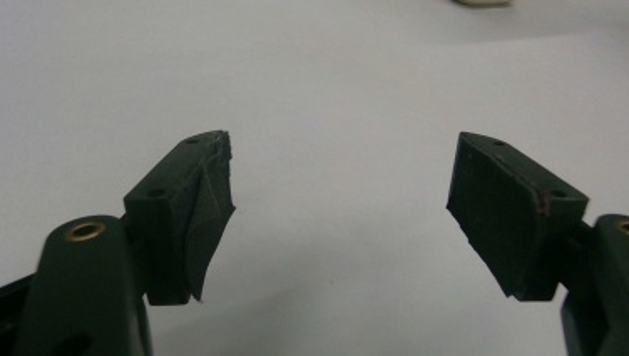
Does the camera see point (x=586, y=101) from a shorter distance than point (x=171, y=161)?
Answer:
No.
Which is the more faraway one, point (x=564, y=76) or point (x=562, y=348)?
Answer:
Point (x=564, y=76).
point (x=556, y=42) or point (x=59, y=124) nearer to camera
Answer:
Point (x=59, y=124).
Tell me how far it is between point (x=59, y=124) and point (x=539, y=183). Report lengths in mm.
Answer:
181 millimeters.
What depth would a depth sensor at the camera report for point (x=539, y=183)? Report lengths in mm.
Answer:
78 millimeters.
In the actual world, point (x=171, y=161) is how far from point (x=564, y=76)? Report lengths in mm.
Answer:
299 millimeters.
